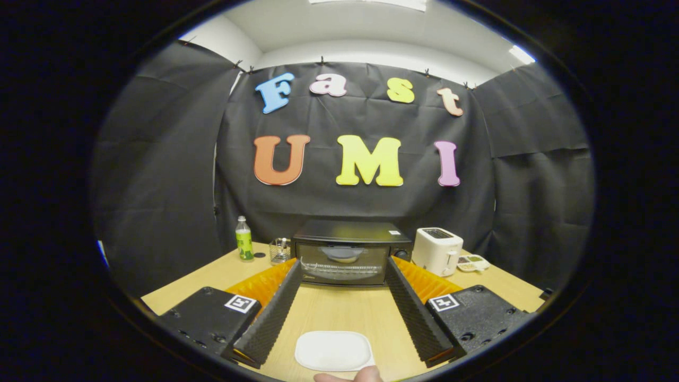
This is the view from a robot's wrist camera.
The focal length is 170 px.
Question: which of the toaster oven near <350, 253> and pixel <429, 194> does the camera see from farther away
Answer: pixel <429, 194>

Question: Which of these two is further from the camera: pixel <379, 252>, pixel <469, 250>?
Answer: pixel <469, 250>

Question: Between the toaster oven near <350, 253> and pixel <302, 289>, what's the distance, in millimetres? Digits only.
Answer: 205

